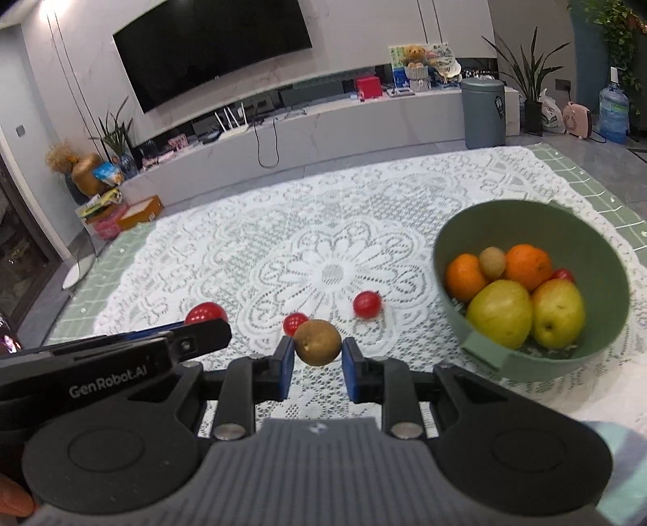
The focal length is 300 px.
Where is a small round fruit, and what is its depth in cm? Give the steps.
Position in the image: (318, 340)
Edge pixels: (317, 319), (317, 365)
Size in the image = 365 - 319 = 46 px
Physical size ≈ 2.3 cm
Depth = focal length · physical size / size in the image = 300 · 2.3 / 46 = 15.0 cm
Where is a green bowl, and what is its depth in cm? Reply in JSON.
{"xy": [504, 225], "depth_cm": 28.1}
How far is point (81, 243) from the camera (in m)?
2.118
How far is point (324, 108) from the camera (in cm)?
160.4
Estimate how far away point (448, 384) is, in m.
0.074
